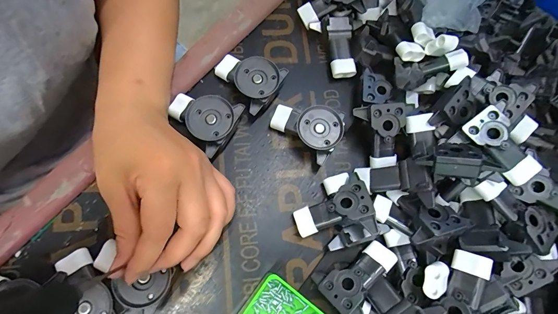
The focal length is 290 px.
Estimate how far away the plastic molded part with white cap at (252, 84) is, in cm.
29.1
